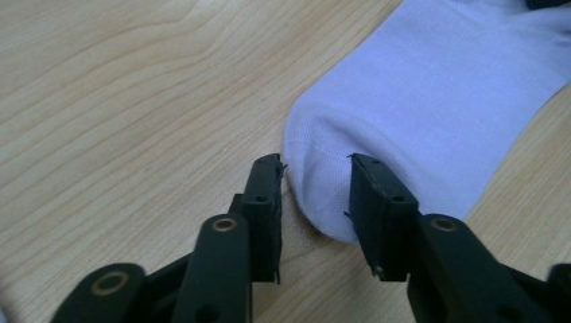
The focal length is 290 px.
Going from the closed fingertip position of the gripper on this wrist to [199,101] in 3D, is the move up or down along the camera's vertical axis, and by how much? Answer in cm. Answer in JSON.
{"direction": "up", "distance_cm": 3.4}

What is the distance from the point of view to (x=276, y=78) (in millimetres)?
137

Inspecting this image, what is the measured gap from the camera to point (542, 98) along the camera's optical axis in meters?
0.14

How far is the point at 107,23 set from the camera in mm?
146

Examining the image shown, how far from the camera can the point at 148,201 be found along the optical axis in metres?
0.11

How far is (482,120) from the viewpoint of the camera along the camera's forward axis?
12.9 cm

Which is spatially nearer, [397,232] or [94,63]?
[397,232]

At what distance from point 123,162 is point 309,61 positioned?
0.09 meters

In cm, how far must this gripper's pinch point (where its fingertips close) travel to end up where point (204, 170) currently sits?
4.3

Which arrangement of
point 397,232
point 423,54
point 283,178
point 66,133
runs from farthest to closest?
1. point 423,54
2. point 66,133
3. point 283,178
4. point 397,232

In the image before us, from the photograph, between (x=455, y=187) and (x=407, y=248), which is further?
(x=455, y=187)

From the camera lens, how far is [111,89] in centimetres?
13.2

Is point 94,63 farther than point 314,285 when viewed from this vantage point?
Yes

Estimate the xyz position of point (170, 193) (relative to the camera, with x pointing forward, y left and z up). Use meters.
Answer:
(0.115, 0.045, -0.012)

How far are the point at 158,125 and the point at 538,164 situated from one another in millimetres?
163

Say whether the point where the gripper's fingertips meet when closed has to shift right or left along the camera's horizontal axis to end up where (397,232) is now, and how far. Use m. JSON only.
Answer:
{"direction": "right", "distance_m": 0.018}

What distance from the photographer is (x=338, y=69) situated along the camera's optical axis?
138mm

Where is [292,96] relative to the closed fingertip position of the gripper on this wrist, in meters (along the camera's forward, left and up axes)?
(0.020, 0.006, 0.037)

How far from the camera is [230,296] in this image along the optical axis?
1.96 inches

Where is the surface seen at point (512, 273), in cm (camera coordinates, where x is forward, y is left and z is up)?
(6.2, -4.8, -2.4)

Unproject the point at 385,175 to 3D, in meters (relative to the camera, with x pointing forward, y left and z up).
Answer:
(0.082, -0.028, -0.004)

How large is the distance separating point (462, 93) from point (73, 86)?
178mm

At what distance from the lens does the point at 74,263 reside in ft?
0.34

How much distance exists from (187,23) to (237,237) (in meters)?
0.13

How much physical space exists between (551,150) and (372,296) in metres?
0.10

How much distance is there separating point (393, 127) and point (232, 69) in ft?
0.26

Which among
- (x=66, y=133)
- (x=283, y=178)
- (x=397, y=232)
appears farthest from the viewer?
(x=66, y=133)
